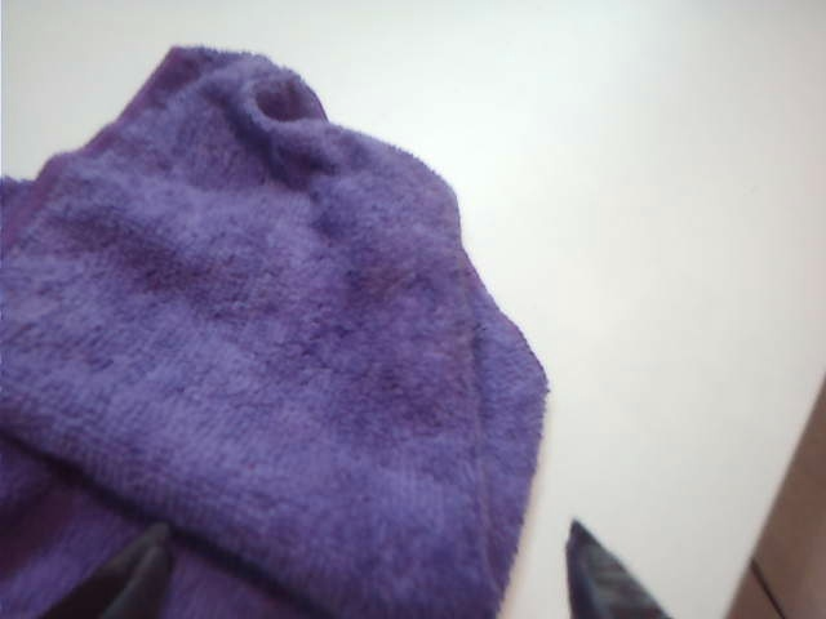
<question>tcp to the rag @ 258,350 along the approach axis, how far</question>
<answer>6.8 centimetres</answer>
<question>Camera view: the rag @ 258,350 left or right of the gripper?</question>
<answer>left</answer>
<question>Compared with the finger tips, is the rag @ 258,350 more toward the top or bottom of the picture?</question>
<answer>top</answer>
